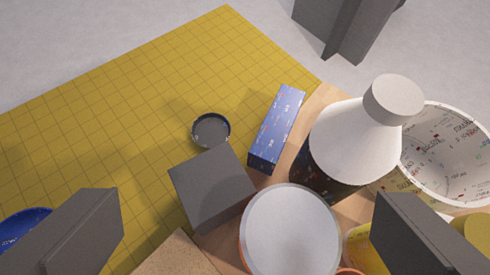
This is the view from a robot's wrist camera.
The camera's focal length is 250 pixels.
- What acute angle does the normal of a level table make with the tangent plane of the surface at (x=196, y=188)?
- around 90 deg
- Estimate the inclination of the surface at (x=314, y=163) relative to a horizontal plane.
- around 90 deg
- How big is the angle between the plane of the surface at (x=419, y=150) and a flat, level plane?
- around 1 deg
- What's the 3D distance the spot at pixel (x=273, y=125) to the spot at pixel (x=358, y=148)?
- around 0.135 meters
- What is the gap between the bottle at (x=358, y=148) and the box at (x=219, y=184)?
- around 0.046 meters
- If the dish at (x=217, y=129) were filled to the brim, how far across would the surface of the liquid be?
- around 0.051 meters
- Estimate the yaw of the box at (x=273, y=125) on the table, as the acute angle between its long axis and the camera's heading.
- around 22 deg
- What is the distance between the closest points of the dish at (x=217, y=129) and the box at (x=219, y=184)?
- around 0.025 meters
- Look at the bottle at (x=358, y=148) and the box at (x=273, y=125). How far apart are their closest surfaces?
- around 0.016 meters
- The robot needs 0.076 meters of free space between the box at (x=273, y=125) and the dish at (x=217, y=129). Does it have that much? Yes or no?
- no
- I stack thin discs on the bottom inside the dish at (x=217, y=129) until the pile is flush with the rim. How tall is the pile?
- around 0.007 meters
